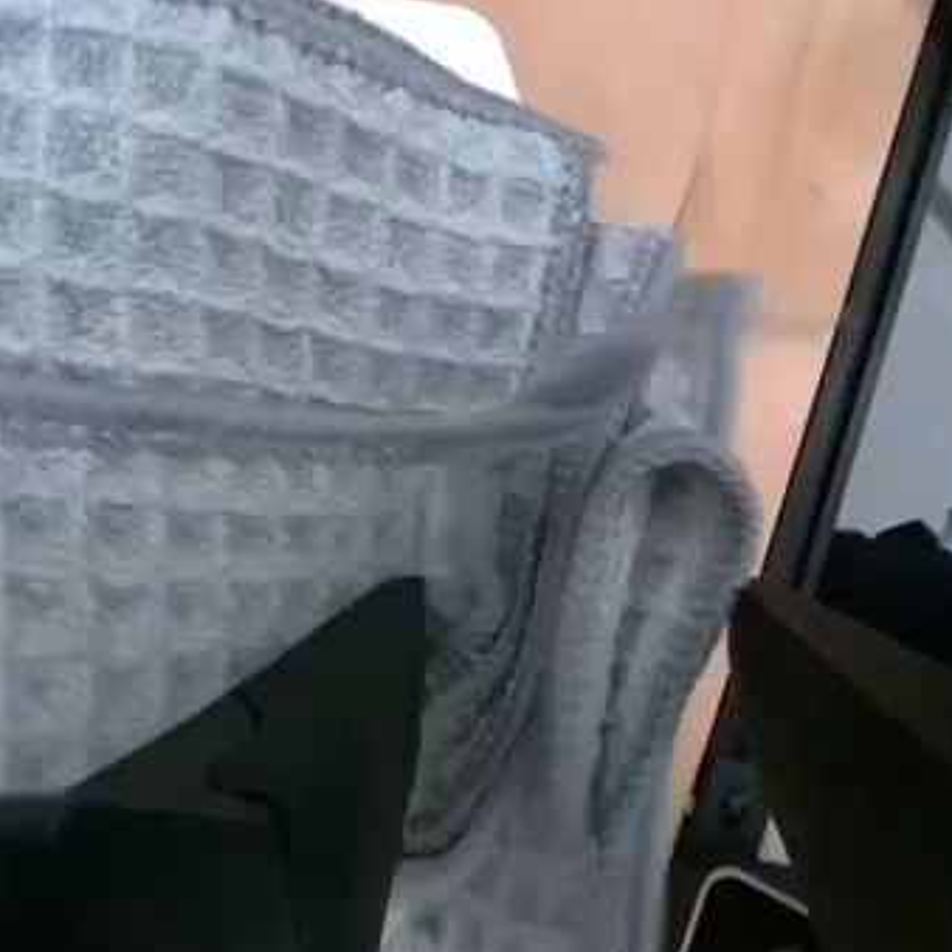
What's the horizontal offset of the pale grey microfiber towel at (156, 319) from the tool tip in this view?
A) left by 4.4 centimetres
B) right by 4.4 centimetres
A

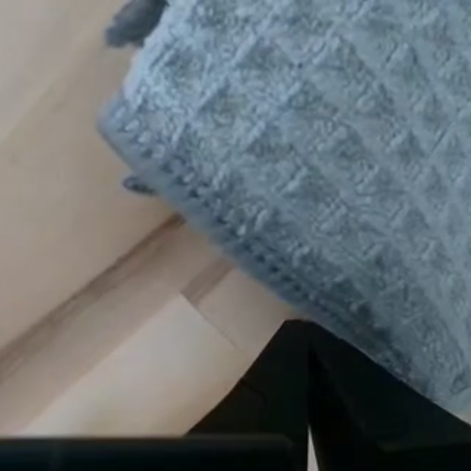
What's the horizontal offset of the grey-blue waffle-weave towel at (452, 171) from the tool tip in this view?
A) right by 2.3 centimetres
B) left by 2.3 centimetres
A

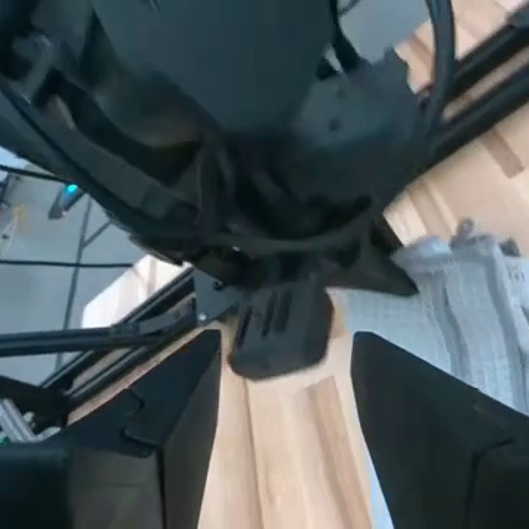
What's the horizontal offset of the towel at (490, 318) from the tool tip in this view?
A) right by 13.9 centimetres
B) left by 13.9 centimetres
A

